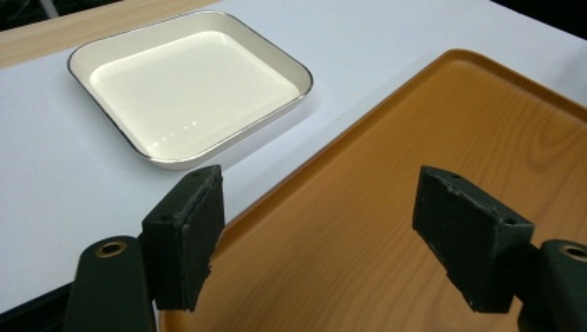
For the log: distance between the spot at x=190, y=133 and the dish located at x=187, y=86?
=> 54 millimeters
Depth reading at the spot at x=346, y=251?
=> 184 millimeters
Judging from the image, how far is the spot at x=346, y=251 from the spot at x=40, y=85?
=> 265 millimeters
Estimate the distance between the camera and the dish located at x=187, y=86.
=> 258 millimeters
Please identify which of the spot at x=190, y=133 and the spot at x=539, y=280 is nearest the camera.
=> The spot at x=539, y=280
